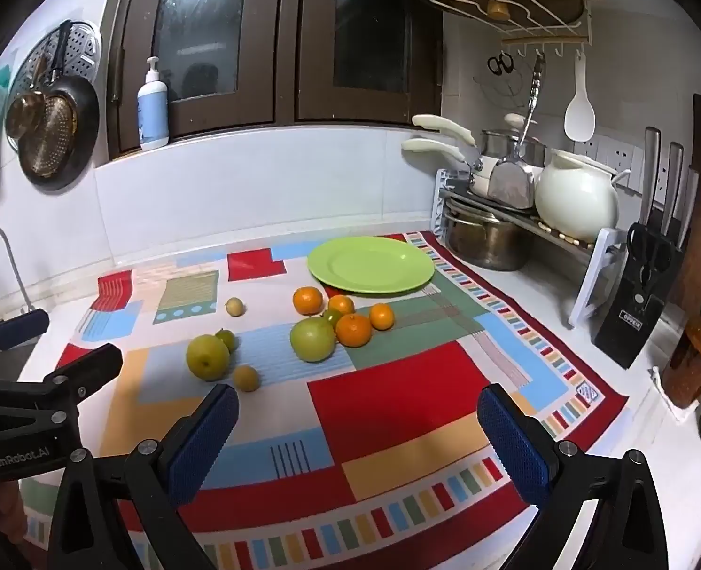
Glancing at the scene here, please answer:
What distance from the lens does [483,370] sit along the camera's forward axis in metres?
0.300

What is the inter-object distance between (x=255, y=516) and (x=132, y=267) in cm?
50.8

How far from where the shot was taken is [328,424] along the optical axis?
243 millimetres

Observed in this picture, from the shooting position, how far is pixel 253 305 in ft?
1.358

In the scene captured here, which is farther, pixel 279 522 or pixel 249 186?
pixel 249 186

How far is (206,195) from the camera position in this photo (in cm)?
47.6

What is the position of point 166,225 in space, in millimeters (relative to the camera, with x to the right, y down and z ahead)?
(-356, -117, 469)

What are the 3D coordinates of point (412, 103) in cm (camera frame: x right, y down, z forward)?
(14.5, -43.6, 58.4)

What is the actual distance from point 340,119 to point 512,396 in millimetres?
597

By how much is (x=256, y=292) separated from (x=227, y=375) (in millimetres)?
177

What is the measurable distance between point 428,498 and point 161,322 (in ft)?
1.354

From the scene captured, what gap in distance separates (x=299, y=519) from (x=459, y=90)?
793 mm

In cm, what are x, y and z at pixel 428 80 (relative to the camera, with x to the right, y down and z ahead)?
(18.5, -50.4, 56.1)

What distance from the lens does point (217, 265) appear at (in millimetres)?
502

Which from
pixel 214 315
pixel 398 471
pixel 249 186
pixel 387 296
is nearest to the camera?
pixel 398 471

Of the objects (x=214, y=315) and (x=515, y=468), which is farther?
(x=214, y=315)

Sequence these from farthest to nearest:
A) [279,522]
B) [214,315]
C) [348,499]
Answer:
[214,315], [348,499], [279,522]

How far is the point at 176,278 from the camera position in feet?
1.559

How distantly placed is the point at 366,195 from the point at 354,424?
47.5cm

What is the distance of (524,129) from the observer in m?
0.399

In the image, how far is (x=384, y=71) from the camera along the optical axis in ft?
1.739

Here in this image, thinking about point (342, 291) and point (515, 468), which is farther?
point (342, 291)

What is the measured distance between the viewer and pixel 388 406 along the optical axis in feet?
0.864
